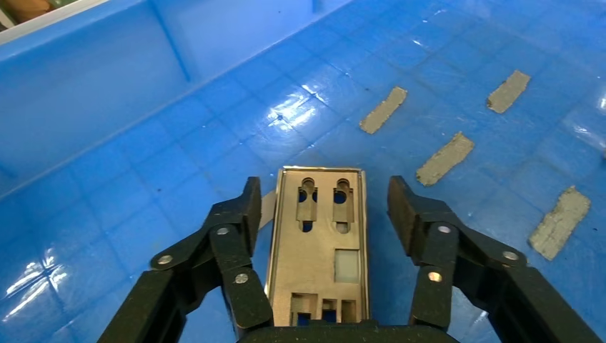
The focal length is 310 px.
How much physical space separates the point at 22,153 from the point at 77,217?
50mm

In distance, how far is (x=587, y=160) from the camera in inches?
7.14

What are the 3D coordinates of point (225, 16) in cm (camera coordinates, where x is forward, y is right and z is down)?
(21.3, -5.4, -10.9)

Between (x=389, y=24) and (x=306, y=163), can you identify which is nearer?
(x=306, y=163)

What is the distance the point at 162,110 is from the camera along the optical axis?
22.5 centimetres

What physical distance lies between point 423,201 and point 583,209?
102mm

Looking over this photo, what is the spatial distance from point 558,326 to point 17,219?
0.26 meters

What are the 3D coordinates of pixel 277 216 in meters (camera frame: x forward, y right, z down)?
(0.167, -0.014, 0.022)

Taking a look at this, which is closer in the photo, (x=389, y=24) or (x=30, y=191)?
(x=30, y=191)

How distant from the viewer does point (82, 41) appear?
0.17m

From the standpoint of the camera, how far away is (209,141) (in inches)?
8.20

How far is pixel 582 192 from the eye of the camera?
17.2 centimetres

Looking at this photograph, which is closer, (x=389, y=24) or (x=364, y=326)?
(x=364, y=326)

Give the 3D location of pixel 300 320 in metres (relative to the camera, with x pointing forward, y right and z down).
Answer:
(0.148, -0.002, 0.070)

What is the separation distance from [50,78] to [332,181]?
16.6 cm

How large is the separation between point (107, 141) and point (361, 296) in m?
0.19

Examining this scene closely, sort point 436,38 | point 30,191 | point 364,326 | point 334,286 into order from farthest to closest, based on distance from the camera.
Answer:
point 436,38 > point 30,191 > point 334,286 > point 364,326

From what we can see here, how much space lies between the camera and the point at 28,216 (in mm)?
186

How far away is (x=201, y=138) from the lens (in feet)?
0.69

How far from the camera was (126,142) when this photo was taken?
0.21 m

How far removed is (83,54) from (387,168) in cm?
18.6

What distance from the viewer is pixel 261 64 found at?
24.5 cm

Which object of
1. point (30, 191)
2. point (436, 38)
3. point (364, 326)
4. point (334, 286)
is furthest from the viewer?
point (436, 38)
